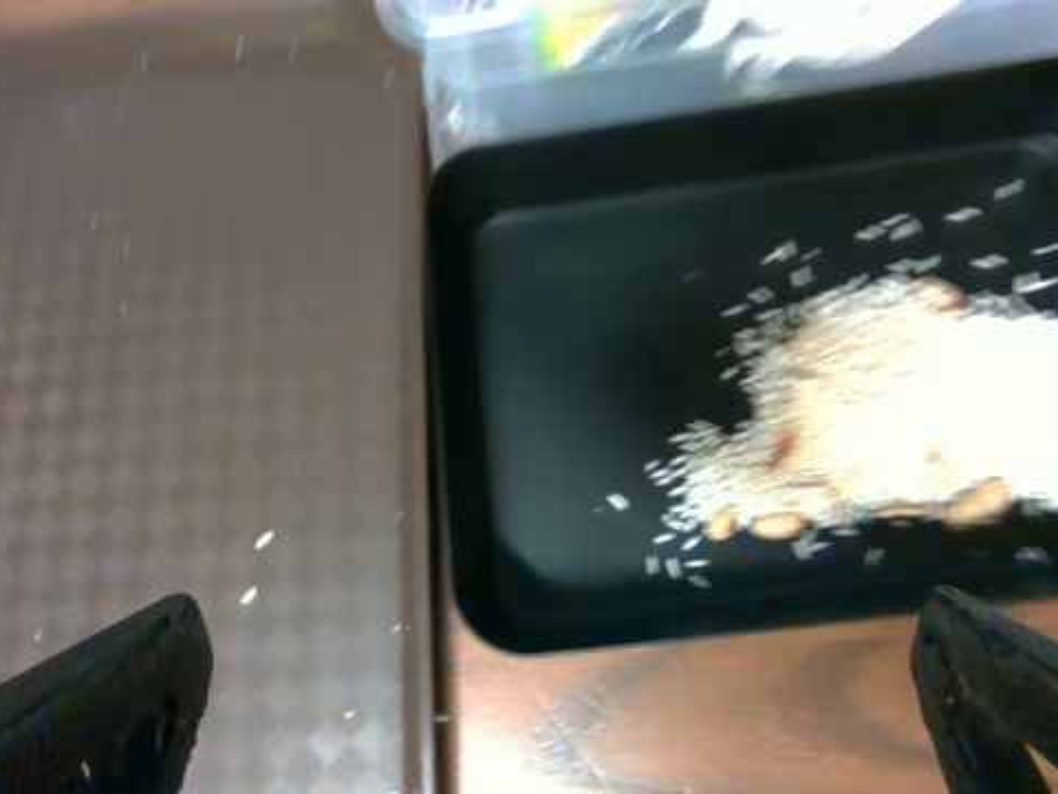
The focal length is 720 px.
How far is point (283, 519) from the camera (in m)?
0.285
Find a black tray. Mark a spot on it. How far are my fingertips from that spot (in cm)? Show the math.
Where the fingertips would meet: pixel (544, 656), depth ≈ 9.5 cm
Black tray: pixel (605, 230), depth ≈ 30.1 cm
Forward = object depth − fingertip depth = 30.1 − 9.5 = 20.6 cm
Right of the fingertips ≈ 2.5 cm
Down from the fingertips ≈ -10.4 cm
Total distance = √(forward² + right² + down²) = √(20.6² + 2.5² + (-10.4)²) = 23.2 cm
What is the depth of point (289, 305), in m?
0.308
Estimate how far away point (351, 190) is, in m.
0.318
